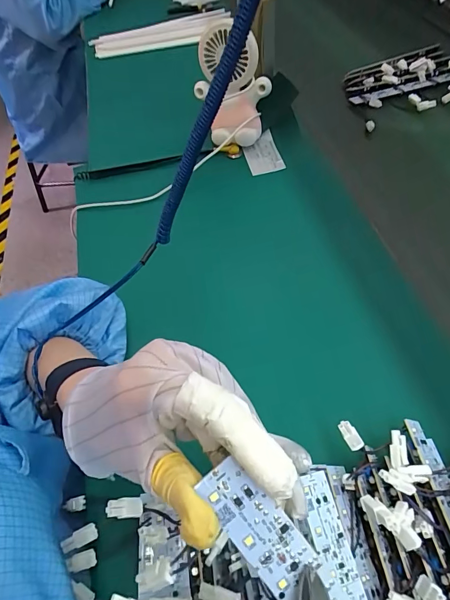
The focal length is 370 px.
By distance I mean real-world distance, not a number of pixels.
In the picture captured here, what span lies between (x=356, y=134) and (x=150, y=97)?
791 millimetres

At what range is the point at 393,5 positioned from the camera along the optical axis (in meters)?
0.82

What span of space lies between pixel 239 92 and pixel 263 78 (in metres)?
0.04

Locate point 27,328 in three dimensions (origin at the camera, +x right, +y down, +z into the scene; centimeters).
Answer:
(-16.1, 2.3, 30.2)

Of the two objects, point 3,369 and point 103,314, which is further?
point 103,314

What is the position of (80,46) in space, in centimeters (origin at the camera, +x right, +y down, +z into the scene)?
(-42.0, -73.7, 108.1)

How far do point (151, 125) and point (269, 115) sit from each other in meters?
0.91

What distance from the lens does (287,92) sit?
511mm

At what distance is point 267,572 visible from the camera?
15.6 cm

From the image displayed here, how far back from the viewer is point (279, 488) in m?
0.15

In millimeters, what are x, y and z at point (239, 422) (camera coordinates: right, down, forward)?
(6, 51, 153)

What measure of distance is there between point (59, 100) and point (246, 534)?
1.59m

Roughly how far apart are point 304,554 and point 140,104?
1.30 meters

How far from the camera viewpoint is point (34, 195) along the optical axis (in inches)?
72.42

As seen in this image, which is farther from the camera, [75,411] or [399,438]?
[399,438]

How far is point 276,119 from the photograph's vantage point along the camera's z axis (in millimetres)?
547

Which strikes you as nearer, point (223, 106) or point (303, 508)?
point (303, 508)

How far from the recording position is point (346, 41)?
1.01 metres

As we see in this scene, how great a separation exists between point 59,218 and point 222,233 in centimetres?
137.9

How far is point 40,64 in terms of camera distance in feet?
3.81

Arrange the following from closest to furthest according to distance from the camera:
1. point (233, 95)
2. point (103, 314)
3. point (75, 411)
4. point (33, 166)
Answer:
point (75, 411) → point (103, 314) → point (233, 95) → point (33, 166)

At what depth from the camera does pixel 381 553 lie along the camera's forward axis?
0.26 m

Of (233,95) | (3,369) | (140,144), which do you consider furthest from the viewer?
(140,144)
